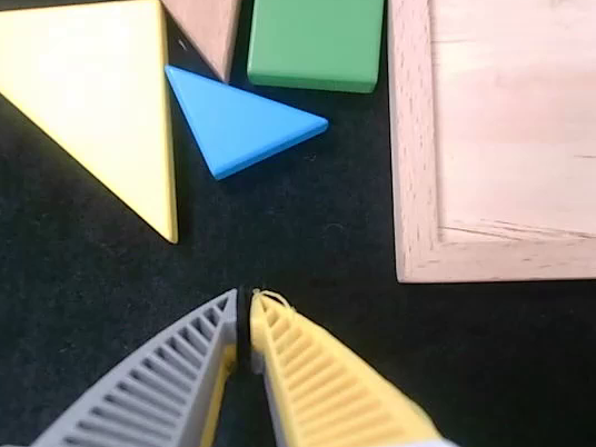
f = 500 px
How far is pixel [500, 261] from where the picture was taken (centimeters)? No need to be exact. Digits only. 14
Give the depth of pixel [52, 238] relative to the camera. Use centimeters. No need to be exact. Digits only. 14
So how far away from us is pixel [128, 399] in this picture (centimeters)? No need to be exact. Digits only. 9
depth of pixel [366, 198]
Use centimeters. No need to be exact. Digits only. 14
